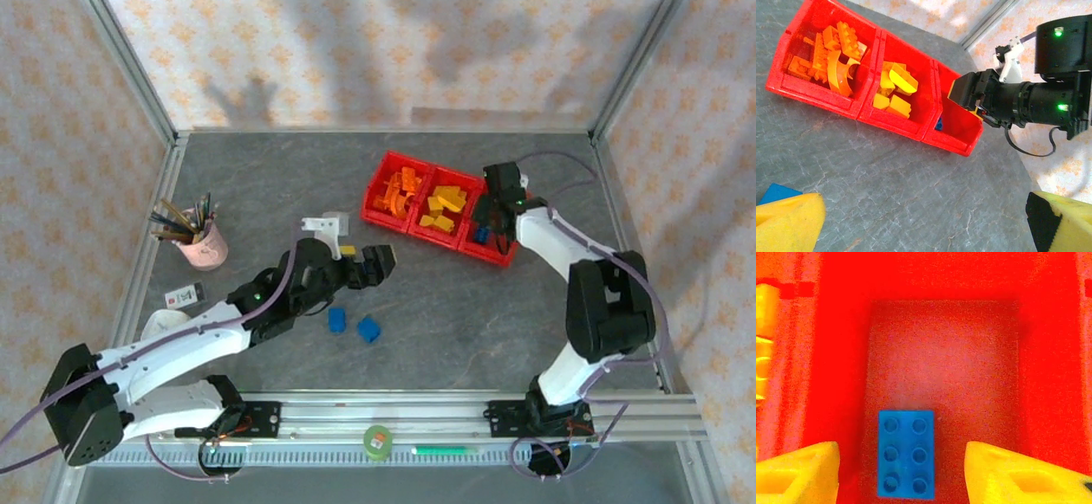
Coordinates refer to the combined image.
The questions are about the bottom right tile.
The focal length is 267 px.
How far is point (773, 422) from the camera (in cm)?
10.4
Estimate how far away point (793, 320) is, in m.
0.110
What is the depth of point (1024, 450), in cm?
15.0
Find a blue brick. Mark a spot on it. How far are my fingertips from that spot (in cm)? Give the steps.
Where the fingertips would meet: at (902, 454), depth ≈ 9.3 cm
Blue brick: at (906, 453), depth ≈ 14.6 cm
Forward = object depth - fingertip depth = 14.6 - 9.3 = 5.3 cm
Right of the fingertips ≈ 0.2 cm
Down from the fingertips ≈ 1.9 cm
Straight-line distance = √(forward² + right² + down²) = √(5.3² + 0.2² + 1.9²) = 5.6 cm
